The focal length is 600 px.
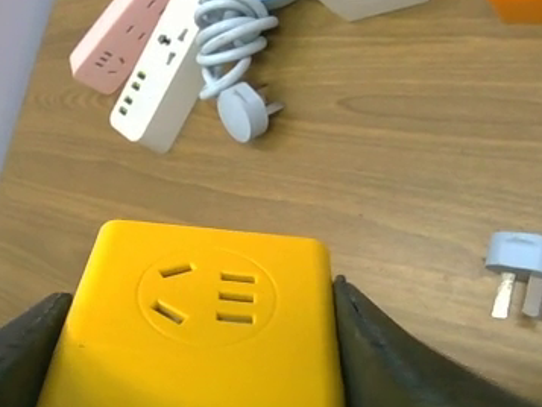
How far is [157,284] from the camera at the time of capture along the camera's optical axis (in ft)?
0.427

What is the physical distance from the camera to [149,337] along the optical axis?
119 mm

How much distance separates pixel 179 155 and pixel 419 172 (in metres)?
0.195

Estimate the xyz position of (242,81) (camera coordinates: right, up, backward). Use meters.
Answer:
(-0.021, 0.088, -0.435)

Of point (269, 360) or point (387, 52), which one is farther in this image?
point (387, 52)

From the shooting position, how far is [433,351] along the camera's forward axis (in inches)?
4.05

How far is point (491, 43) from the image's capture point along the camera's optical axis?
0.331 meters

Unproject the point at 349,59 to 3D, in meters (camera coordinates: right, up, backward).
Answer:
(0.049, 0.090, -0.384)

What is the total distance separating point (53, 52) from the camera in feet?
2.029

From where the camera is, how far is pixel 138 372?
113 mm

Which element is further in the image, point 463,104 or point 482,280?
point 463,104

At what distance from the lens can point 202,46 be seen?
1.332 ft

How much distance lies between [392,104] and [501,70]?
6.1 centimetres

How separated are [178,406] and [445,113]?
0.877ft

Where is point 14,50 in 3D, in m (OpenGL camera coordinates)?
(-0.300, 0.178, -0.683)

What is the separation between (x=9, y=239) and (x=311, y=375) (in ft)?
1.767

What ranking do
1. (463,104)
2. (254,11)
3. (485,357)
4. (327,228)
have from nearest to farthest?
(485,357), (463,104), (327,228), (254,11)

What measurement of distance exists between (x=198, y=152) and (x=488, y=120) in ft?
0.684

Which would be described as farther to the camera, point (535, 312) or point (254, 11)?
point (254, 11)

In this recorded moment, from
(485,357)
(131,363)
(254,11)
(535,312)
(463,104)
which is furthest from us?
(254,11)

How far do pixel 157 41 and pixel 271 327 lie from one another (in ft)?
1.240

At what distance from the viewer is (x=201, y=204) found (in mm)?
431

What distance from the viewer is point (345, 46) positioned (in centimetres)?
38.8
